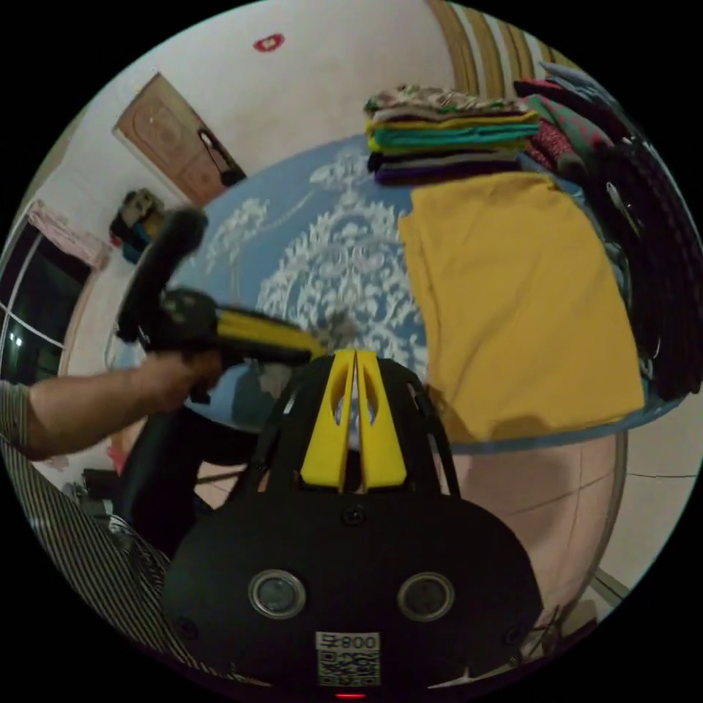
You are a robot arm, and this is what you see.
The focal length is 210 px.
Question: Looking at this photo, is the spot at pixel (255, 262) or the spot at pixel (328, 247) farther from where the picture was taken?
Answer: the spot at pixel (255, 262)

Question: Looking at this photo, is the spot at pixel (392, 330) or the spot at pixel (362, 237) farther from where the picture was taken?
Answer: the spot at pixel (362, 237)

Question: Looking at this photo, is the spot at pixel (213, 283) or the spot at pixel (247, 210) farther from where the picture was taken?
Answer: the spot at pixel (247, 210)

Question: How far is the spot at pixel (267, 386) from me, looking through this camera in inches? Roughly is fine. Don't use digits.
Answer: fifteen inches

Question: Using depth, how far is the spot at pixel (255, 262) from the spot at pixel (267, 386) in inches? Roughly is fine. Don't use digits.
Answer: fifteen inches

Question: What distance separates the spot at pixel (247, 210) from the spot at pixel (213, 283) in inches? Roughly is fine. Don't use digits.
Answer: sixteen inches

Question: what is distance between the spot at pixel (328, 247) and the spot at pixel (362, 237)
(in inches) Roughly is fine. Don't use digits.
Answer: three inches

